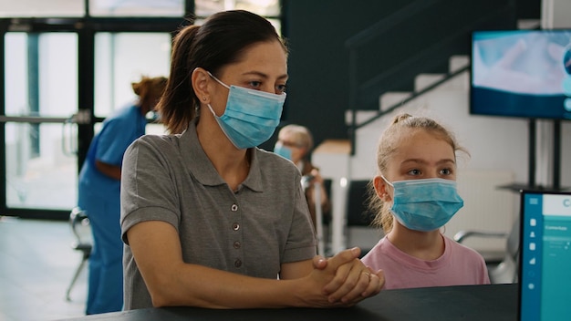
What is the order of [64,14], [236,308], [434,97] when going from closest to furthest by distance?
1. [236,308]
2. [434,97]
3. [64,14]

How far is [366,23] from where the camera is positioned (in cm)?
702

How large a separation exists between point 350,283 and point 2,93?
7190 millimetres

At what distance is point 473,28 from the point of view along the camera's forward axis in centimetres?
677

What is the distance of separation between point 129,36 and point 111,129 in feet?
12.6

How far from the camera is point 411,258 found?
6.06 feet

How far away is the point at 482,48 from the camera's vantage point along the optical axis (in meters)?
5.86

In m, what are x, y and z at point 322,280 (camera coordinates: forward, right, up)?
(1.28, 0.06, -0.20)

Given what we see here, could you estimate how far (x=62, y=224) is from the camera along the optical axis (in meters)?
7.57

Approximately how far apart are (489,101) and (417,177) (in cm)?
420

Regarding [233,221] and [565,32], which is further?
[565,32]

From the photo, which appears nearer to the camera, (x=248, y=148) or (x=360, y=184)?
(x=248, y=148)

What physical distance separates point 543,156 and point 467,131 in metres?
0.74

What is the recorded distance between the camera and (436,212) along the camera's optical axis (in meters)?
1.85

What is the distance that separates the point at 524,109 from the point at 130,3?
3941 millimetres

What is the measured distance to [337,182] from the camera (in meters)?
6.19

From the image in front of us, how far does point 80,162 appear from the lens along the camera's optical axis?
7457mm

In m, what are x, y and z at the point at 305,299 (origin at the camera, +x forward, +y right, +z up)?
(1.29, 0.03, -0.23)

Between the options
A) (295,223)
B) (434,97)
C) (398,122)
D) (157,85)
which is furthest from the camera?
(434,97)

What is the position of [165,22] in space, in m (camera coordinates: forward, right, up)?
(7.37, -1.15, 1.32)

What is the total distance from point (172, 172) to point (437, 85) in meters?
5.25

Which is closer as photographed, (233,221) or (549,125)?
(233,221)

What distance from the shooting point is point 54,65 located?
7.66 m
